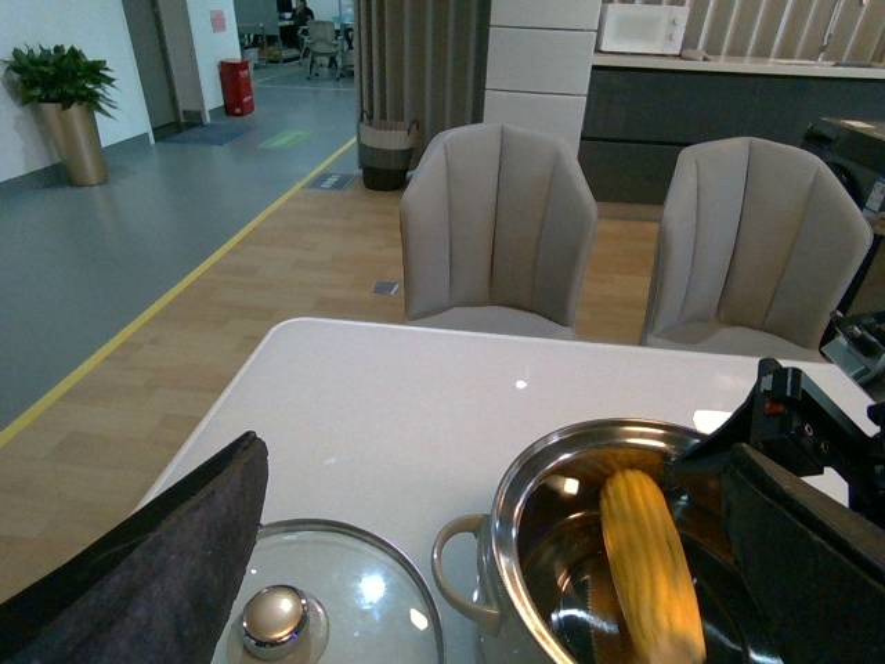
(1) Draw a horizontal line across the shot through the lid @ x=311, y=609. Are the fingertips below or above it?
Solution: above
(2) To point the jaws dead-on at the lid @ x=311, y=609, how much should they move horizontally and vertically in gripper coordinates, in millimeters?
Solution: left by 104 mm, down by 308 mm
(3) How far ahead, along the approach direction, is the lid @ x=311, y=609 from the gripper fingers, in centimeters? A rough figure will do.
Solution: approximately 18 cm
